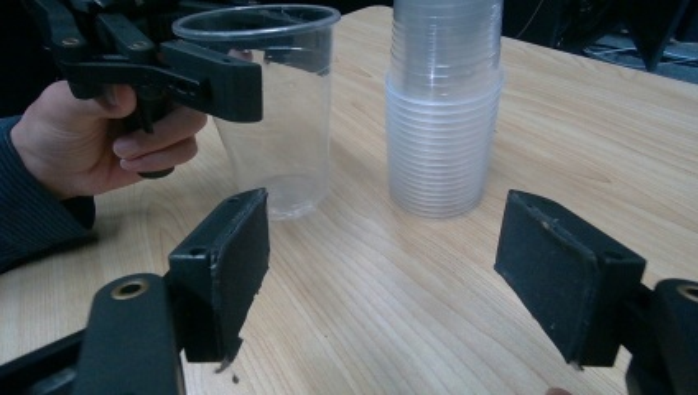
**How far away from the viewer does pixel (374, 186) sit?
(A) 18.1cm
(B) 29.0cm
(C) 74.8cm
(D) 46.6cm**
(B)

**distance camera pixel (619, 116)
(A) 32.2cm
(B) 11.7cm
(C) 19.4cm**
(A)

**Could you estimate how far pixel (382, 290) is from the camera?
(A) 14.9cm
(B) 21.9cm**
(B)

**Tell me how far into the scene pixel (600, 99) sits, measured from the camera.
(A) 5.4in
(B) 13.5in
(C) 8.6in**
(B)

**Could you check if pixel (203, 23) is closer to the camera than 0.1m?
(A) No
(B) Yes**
(A)

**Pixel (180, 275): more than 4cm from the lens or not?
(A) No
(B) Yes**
(B)

